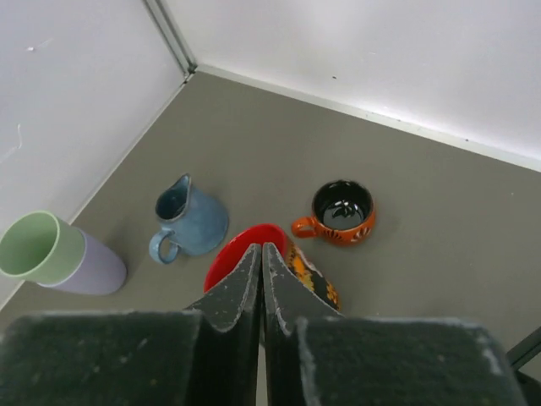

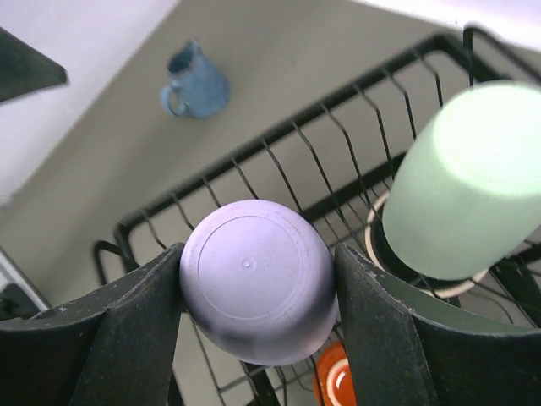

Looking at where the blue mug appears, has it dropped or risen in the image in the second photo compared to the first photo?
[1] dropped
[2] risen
2
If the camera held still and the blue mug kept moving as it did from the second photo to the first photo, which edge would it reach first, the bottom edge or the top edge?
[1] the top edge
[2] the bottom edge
2
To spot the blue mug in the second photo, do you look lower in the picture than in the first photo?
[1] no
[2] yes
1
